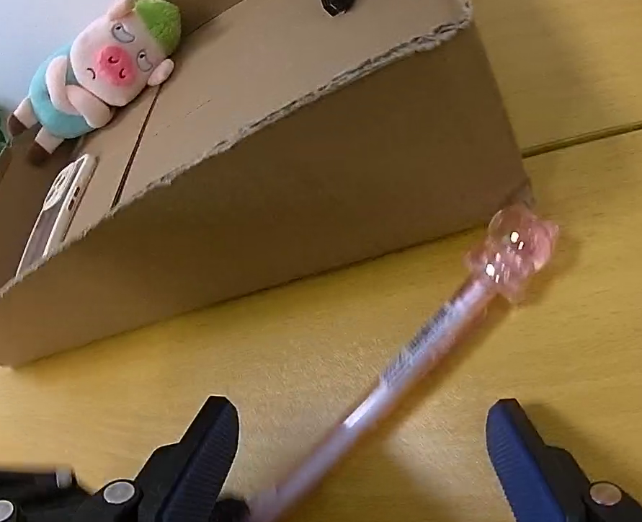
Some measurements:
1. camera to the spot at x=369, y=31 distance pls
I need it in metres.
Estimated at 0.236 metres.
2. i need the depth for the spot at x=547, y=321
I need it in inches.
The depth is 4.8 inches.
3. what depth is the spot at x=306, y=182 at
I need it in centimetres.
I'd estimate 11.9 centimetres.
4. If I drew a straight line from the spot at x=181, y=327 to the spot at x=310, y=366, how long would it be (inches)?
Somewhere around 3.2 inches.
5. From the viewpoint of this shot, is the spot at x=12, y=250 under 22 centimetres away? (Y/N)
N
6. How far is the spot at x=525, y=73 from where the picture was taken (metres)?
Estimated at 0.169 metres.
